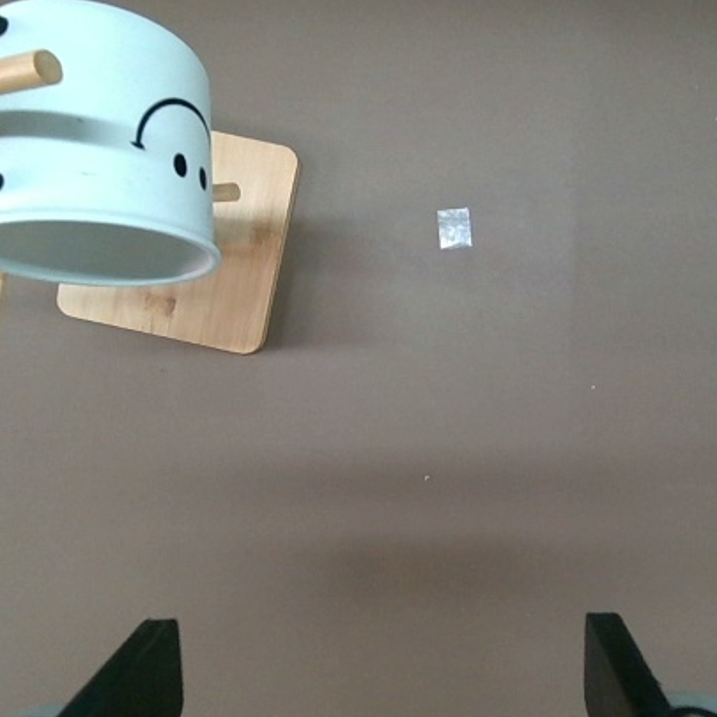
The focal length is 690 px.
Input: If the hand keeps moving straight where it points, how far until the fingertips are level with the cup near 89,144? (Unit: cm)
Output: 8.6 cm
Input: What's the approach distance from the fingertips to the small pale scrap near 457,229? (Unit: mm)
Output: 374 mm
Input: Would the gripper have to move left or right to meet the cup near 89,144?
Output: left
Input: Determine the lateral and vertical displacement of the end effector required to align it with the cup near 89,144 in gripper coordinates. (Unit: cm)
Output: 10.9 cm left / 13.5 cm up
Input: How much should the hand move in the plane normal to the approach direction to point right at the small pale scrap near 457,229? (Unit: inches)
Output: 1.2 in right / 5.5 in up
